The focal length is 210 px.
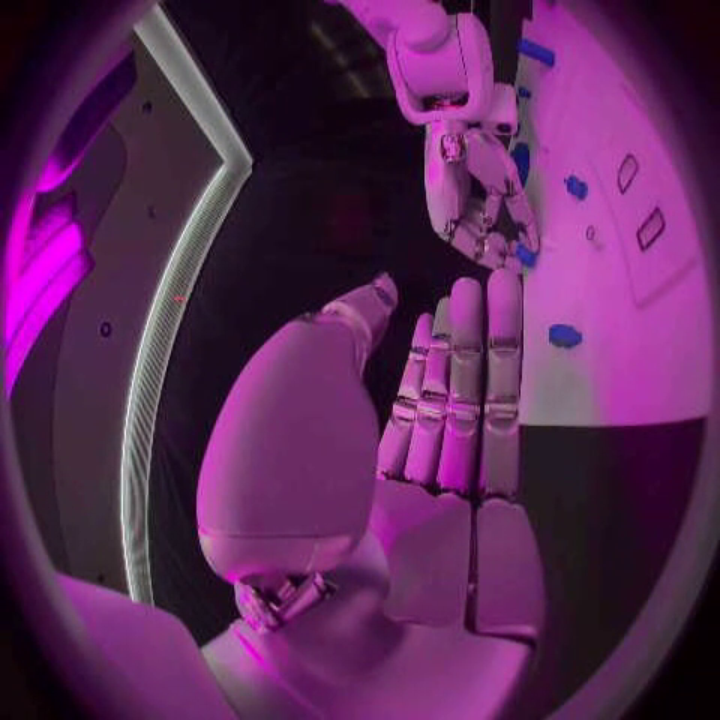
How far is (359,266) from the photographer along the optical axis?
0.81 m

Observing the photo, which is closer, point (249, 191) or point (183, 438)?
point (183, 438)

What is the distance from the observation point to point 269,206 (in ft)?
3.58

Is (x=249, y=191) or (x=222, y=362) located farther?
(x=249, y=191)

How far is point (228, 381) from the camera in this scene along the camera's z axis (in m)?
0.87

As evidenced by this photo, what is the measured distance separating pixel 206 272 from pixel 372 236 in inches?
46.42

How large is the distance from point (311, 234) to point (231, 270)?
1.813 feet

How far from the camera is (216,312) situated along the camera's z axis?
995 mm

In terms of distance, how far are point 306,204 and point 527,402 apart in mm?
1190

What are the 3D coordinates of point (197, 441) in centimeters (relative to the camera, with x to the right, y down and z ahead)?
(-89.3, 35.7, 85.1)

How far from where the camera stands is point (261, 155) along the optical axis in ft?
4.38

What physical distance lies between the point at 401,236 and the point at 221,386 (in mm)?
1019

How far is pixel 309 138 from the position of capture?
1173 millimetres

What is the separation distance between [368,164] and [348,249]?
0.49 metres

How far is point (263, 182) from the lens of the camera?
1.20 meters

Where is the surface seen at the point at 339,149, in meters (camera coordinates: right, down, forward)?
(-0.146, -1.068, 1.034)

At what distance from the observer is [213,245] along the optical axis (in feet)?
3.90

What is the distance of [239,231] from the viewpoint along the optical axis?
3.684 ft

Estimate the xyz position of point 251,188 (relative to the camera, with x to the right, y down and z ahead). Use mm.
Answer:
(-868, -1067, 1240)

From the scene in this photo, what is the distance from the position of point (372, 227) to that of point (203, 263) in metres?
1.25
